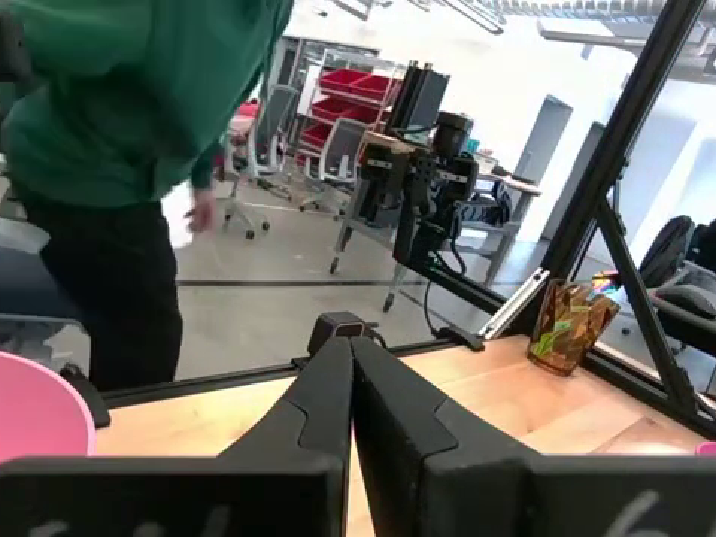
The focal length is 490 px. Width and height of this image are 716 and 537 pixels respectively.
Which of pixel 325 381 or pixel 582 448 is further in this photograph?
pixel 582 448

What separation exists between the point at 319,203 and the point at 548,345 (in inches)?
151.94

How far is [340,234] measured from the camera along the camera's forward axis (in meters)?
3.38

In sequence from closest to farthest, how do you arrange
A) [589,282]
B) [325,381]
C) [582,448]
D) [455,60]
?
1. [325,381]
2. [582,448]
3. [589,282]
4. [455,60]

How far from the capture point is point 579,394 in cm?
64.4

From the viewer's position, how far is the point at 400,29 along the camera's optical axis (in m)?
4.41

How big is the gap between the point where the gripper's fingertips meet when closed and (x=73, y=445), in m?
0.17

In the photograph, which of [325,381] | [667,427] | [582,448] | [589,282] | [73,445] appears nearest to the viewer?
[325,381]

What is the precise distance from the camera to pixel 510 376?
62.5 centimetres

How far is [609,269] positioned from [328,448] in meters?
0.80

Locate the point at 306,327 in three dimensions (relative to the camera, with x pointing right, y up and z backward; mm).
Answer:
(-257, -290, -2359)

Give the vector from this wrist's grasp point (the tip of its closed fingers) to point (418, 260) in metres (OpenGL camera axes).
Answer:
(0.113, 0.035, -0.823)

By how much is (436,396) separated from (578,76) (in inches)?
196.25

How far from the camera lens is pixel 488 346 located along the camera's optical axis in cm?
69.3

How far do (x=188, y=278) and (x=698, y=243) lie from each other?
3.37 metres

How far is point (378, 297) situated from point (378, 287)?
18.6 cm

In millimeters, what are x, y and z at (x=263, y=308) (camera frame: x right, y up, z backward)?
(-478, -199, -2387)

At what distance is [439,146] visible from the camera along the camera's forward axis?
32.67 inches

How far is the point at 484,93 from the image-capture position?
4.45 metres

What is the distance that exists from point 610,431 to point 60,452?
56.6 centimetres

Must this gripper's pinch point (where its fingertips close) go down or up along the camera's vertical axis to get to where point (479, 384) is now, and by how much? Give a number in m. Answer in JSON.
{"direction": "down", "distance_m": 0.115}

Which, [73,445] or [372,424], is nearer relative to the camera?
[372,424]

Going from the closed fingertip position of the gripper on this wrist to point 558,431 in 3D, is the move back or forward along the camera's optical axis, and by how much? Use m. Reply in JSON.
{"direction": "forward", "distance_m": 0.420}

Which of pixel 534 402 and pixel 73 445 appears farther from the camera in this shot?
pixel 534 402

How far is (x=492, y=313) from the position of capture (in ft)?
2.71

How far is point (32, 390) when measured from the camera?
0.749 ft

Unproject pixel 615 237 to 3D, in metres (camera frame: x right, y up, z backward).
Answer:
(0.355, 0.042, -0.710)
